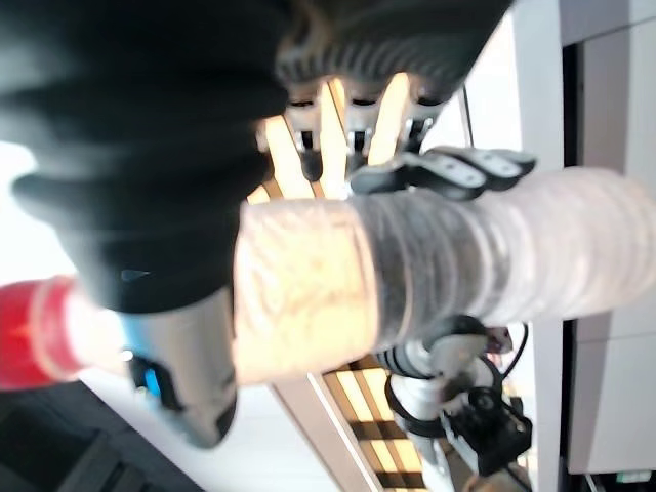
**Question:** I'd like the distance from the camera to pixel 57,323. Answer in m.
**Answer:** 0.118 metres.

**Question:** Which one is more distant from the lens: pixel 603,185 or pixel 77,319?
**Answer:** Pixel 603,185.

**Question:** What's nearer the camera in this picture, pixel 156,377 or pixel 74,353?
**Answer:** Pixel 156,377.

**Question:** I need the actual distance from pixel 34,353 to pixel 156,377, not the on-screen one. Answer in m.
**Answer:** 0.082 metres.

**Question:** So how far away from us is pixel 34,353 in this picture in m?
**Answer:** 0.120 metres.

